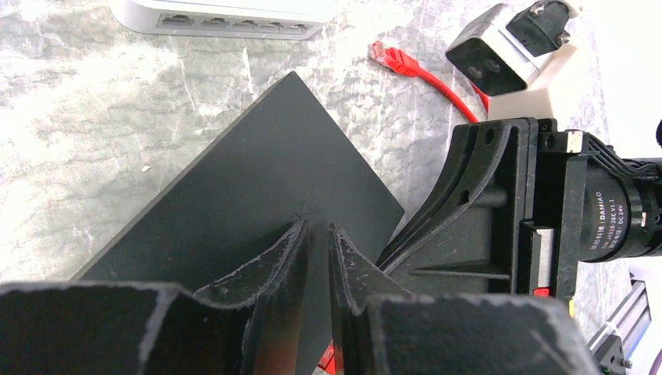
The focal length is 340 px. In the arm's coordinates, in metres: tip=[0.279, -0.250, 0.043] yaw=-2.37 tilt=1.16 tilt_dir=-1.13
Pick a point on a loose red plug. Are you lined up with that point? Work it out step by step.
Loose red plug: pixel (386, 57)
Going straight down, the gripper lands at: (307, 229)
Offset right in the picture ≈ 0.070 m
Offset up in the picture ≈ 0.120 m
Picture right, in the arm's axes = (cos(yaw), sin(yaw)) = (cos(-2.37), sin(-2.37)) = (-0.717, -0.697)
Picture up, in the arm's axes = (-sin(yaw), cos(yaw)) = (0.697, -0.717)
Move = offset right × picture right + offset up × picture up = 0.070 × (-0.717, -0.697) + 0.120 × (0.697, -0.717) = (0.033, -0.135) m
New position = tip + move = (0.279, -0.250) + (0.033, -0.135) = (0.312, -0.385) m
Length of the move = √(0.033² + (-0.135)²) = 0.139 m
Lined up (within 0.02 m)? 0.139 ≥ 0.02, so no
